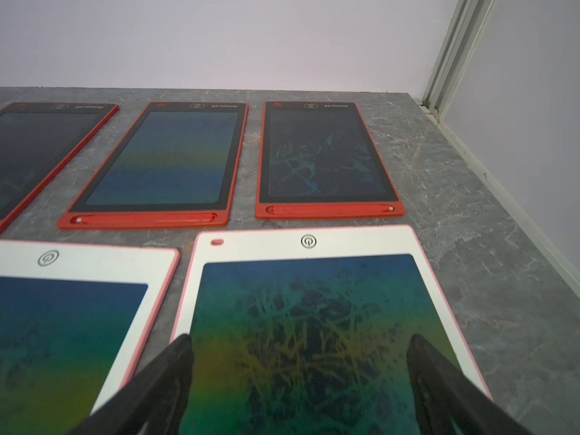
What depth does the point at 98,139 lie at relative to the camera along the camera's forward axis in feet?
1.016

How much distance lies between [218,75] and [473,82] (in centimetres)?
39.4

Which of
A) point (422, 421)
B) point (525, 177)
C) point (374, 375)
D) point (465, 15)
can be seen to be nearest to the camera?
point (422, 421)

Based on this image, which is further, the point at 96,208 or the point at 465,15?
the point at 465,15

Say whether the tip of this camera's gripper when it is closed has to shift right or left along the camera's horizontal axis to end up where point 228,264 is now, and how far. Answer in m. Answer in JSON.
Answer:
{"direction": "left", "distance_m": 0.051}

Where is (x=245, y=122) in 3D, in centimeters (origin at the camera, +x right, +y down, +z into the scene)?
(-6.2, -12.3, 33.8)

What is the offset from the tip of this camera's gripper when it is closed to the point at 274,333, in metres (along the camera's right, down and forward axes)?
(-0.014, 0.022, 0.065)

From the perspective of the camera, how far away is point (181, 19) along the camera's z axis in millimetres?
346

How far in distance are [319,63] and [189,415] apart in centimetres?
43.0

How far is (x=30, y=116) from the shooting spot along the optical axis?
34.2cm

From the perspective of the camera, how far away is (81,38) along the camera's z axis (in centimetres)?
35.7

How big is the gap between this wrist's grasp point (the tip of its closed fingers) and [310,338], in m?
0.068

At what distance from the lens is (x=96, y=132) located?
321mm

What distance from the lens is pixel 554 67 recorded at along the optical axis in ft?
0.831

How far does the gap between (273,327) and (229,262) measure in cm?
5.9

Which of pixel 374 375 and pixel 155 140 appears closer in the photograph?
pixel 374 375

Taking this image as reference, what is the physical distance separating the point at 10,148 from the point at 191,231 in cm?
26.0

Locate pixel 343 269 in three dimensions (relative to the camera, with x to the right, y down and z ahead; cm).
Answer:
(4.2, 3.8, 19.2)

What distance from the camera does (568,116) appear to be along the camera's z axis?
24.2 centimetres

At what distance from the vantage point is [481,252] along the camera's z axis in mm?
207

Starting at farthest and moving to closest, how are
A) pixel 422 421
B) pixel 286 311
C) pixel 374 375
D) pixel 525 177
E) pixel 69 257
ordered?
pixel 525 177, pixel 69 257, pixel 286 311, pixel 374 375, pixel 422 421

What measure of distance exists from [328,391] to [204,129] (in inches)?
11.99

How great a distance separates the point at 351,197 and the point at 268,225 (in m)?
0.088

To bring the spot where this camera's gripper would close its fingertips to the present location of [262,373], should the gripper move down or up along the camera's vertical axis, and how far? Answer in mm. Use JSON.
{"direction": "down", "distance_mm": 38}

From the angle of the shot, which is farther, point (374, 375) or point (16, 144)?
point (16, 144)

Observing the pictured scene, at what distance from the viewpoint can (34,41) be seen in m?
0.358

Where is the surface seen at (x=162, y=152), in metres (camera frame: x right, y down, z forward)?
(-0.150, -0.072, 0.290)
